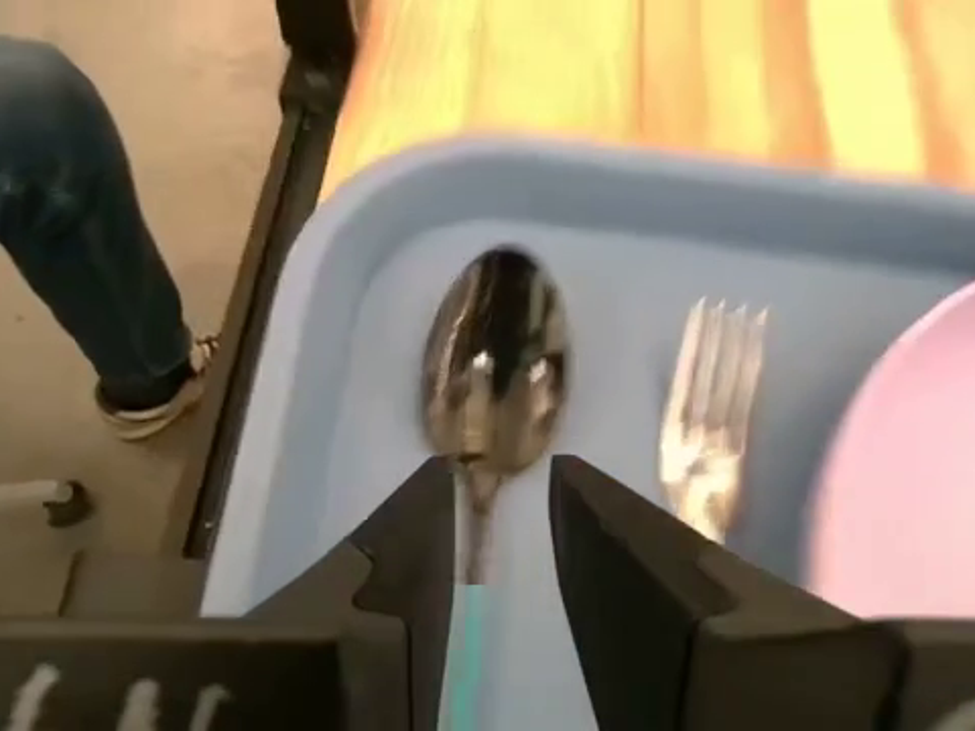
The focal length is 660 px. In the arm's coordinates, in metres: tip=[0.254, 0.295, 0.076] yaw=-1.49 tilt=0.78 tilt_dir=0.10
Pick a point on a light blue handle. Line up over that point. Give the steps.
Light blue handle: at (474, 630)
Spot straight below the gripper: (478, 553)
Offset right in the image ≈ -0.002 m
Offset up in the image ≈ -0.020 m
Image right, in the arm's axes = (cos(yaw), sin(yaw)) = (cos(-1.49), sin(-1.49)) = (0.081, -0.997)
Image up, in the arm's axes = (-sin(yaw), cos(yaw)) = (0.997, 0.081)
Move = offset right * image right + offset up * image up = -0.002 * (0.081, -0.997) + (-0.020) * (0.997, 0.081) = (-0.020, 0.000) m
Target = tip + move = (0.254, 0.295) + (-0.020, 0.000) = (0.234, 0.295) m
Distance to move = sqrt((-0.020)^2 + 0.000^2) = 0.02000 m
Lined up before the move (within 0.02 m)? 0.02000 >= 0.02, so no
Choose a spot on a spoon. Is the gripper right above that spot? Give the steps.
Spoon: at (492, 366)
Spot straight below the gripper: (478, 553)
Offset right in the image ≈ 0.004 m
Offset up in the image ≈ 0.046 m
Image right, in the arm's axes = (cos(yaw), sin(yaw)) = (cos(-1.49), sin(-1.49)) = (0.081, -0.997)
Image up, in the arm's axes = (-sin(yaw), cos(yaw)) = (0.997, 0.081)
Move = offset right * image right + offset up * image up = 0.004 * (0.081, -0.997) + 0.046 * (0.997, 0.081) = (0.046, 0.000) m
Target = tip + move = (0.254, 0.295) + (0.046, 0.000) = (0.300, 0.295) m
Distance to move = sqrt(0.046^2 + 0.000^2) = 0.046 m
Lined up (within 0.02 m)? 0.046 >= 0.02, so no
